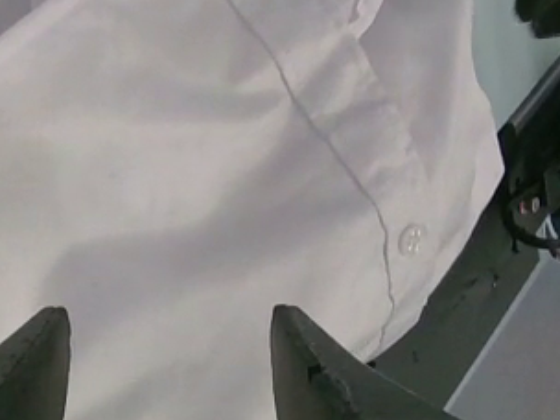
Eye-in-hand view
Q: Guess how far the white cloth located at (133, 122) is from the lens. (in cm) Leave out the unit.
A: 20.1
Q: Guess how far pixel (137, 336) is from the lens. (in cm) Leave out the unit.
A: 21.0
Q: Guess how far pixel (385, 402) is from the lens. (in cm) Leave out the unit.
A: 9.6
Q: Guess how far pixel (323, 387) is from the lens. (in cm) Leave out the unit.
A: 10.1
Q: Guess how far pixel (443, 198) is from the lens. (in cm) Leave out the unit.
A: 27.8
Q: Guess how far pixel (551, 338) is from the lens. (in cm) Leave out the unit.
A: 59.8
